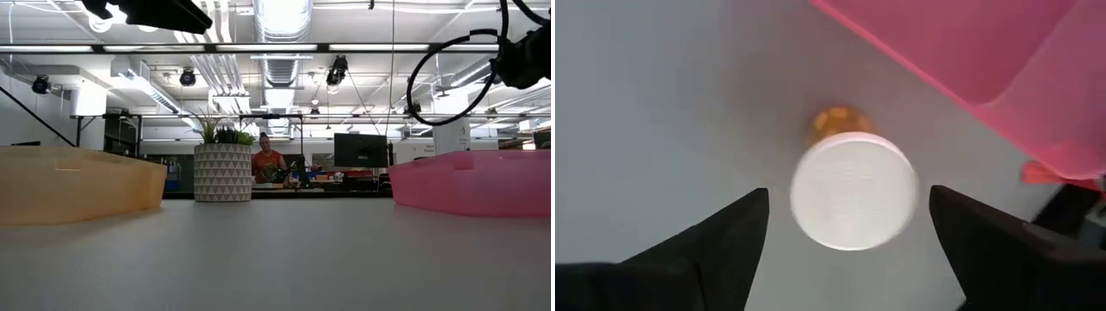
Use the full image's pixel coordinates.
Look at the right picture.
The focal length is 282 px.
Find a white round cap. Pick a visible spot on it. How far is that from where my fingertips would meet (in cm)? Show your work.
Where the fingertips would meet: at (856, 201), depth ≈ 10.9 cm
White round cap: at (853, 189), depth ≈ 9.3 cm
Forward = object depth - fingertip depth = 9.3 - 10.9 = -1.6 cm
Right of the fingertips ≈ -0.2 cm
Down from the fingertips ≈ -0.7 cm
Straight-line distance = sqrt(forward^2 + right^2 + down^2) = sqrt((-1.6)^2 + (-0.2)^2 + (-0.7)^2) = 1.8 cm
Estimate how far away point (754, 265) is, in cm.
9.1
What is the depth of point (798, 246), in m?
0.18
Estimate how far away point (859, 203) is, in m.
0.09
